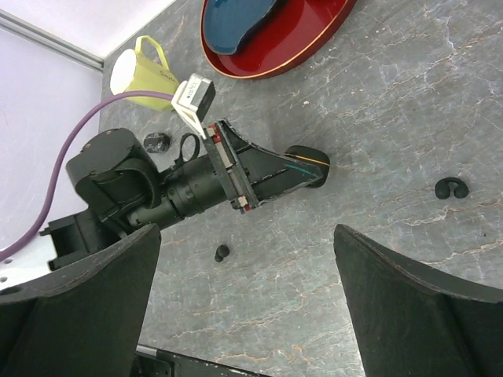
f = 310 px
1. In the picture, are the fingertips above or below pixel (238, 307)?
In the picture, the fingertips are above pixel (238, 307).
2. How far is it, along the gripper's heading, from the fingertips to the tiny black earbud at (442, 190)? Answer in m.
0.106 meters.
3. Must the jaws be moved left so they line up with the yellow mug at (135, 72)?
yes
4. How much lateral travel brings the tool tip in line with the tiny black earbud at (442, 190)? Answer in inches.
For the tiny black earbud at (442, 190): 7.4 inches to the right.
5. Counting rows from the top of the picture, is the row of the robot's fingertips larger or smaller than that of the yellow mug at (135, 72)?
The row number is larger for the robot's fingertips.
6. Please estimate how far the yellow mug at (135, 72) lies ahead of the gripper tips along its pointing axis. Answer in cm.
Close to 38.7 centimeters.
